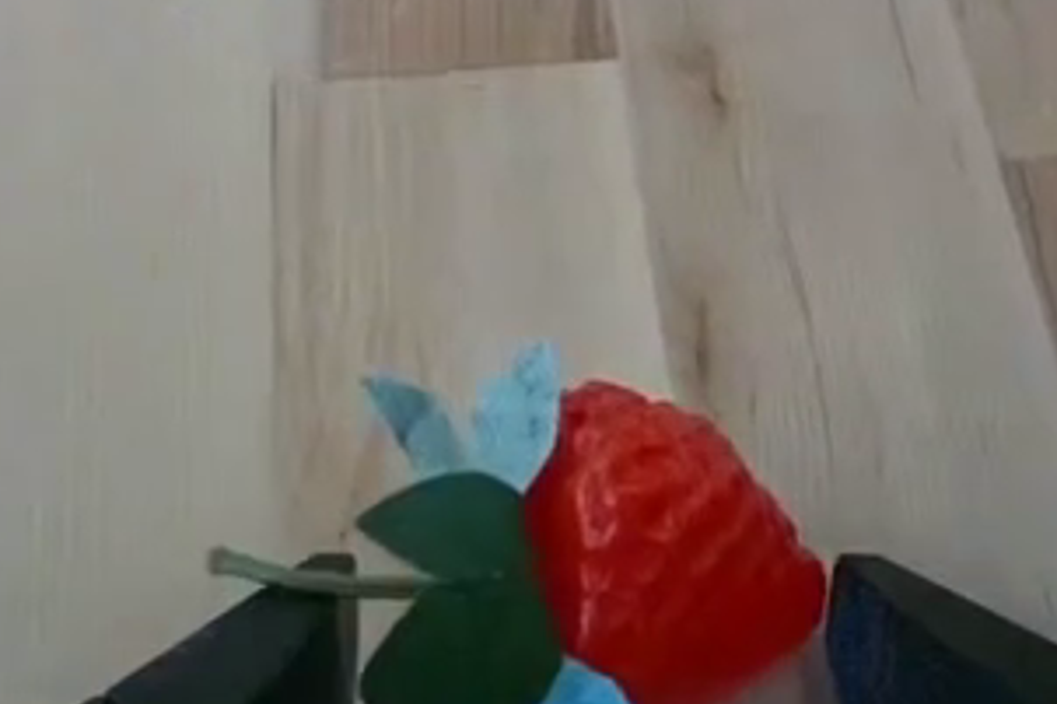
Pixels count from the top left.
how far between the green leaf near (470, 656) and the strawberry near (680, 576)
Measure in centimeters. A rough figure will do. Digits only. 2
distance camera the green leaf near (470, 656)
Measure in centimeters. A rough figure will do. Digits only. 10
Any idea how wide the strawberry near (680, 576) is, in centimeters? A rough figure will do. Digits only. 2
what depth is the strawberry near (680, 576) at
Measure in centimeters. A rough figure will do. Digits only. 10
